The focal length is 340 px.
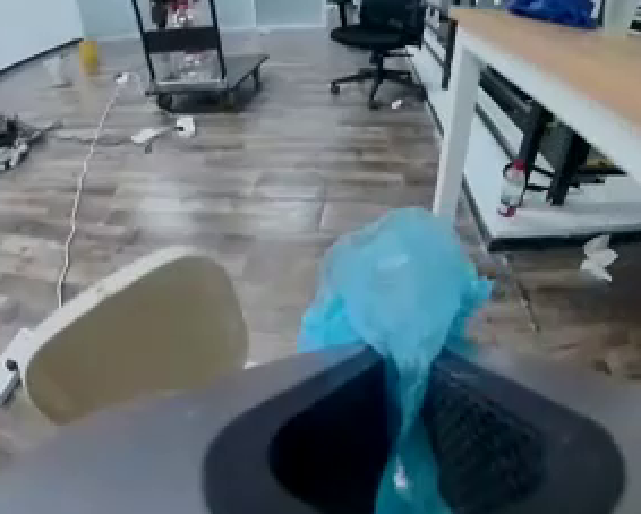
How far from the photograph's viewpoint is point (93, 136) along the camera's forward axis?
1890 mm

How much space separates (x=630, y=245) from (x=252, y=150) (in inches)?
69.63

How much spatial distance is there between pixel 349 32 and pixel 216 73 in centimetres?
89.2

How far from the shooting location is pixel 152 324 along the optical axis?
0.942ft

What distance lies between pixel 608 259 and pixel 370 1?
213.1 centimetres

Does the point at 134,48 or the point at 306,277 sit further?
the point at 134,48

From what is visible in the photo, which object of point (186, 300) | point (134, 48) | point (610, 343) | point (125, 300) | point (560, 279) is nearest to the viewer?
point (125, 300)

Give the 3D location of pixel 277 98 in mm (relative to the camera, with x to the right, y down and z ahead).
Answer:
(-326, -1064, 2187)

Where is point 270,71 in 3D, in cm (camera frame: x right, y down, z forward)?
(-48.1, -155.8, 266.4)

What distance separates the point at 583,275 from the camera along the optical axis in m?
0.979

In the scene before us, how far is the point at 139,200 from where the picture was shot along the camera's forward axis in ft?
4.619

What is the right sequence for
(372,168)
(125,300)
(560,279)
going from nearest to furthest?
(125,300), (560,279), (372,168)

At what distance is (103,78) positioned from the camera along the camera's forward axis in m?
2.849

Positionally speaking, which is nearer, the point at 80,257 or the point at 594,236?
the point at 594,236

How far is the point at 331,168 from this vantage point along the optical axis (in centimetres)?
153.2

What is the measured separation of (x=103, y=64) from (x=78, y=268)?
348.9 centimetres

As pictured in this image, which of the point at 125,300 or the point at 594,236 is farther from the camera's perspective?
the point at 594,236

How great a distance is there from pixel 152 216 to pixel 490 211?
1293 millimetres

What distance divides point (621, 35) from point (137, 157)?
200.4 cm

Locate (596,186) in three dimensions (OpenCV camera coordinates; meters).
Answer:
(1.183, -0.248, 1.157)

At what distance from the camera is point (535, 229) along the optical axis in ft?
3.416

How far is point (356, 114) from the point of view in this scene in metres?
1.944

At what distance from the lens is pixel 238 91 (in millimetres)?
2315
